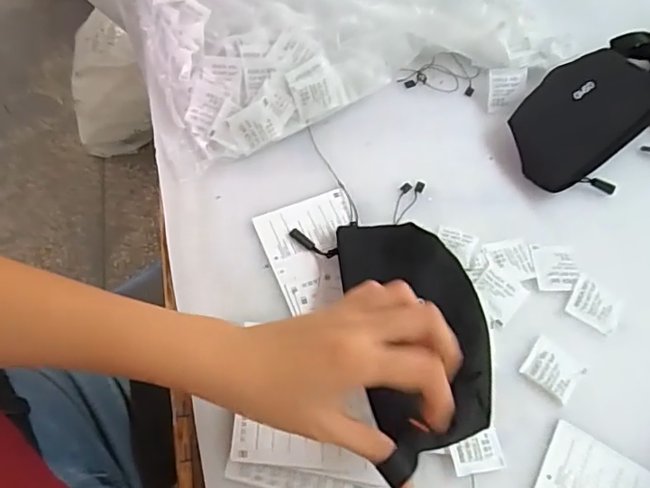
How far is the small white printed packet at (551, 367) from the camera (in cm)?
42.9
